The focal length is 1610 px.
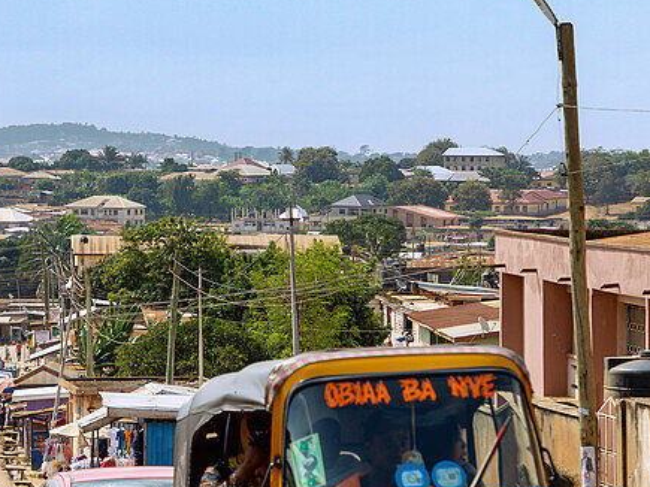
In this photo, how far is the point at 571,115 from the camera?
1781cm

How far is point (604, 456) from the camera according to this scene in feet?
82.8

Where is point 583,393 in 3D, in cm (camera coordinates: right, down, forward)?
(273, 160, 1747)

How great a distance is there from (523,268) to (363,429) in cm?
3366

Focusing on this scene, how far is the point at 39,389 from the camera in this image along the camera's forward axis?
6587cm

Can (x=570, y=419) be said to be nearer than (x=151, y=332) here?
Yes

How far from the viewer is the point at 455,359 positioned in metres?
7.36

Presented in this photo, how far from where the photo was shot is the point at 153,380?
6407cm

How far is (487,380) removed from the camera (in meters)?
7.38

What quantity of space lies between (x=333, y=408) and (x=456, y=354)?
62 centimetres

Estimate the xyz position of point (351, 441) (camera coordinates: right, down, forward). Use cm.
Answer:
(12, 88, 718)

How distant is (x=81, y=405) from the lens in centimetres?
5770

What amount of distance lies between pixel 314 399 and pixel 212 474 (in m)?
1.26

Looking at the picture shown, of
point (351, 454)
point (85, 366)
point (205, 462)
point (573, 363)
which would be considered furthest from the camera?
point (85, 366)

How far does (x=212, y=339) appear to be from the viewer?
73.3m

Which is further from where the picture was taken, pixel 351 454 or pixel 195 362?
pixel 195 362

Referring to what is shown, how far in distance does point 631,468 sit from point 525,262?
53.9ft

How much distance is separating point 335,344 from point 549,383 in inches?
1585

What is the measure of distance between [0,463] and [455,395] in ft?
180

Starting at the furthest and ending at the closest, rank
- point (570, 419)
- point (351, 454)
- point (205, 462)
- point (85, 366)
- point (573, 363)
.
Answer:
point (85, 366) → point (573, 363) → point (570, 419) → point (205, 462) → point (351, 454)

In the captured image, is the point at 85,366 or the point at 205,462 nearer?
the point at 205,462

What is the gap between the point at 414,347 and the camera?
25.6 feet

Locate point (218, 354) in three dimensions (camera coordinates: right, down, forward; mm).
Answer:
(-4716, 4961, 71479)
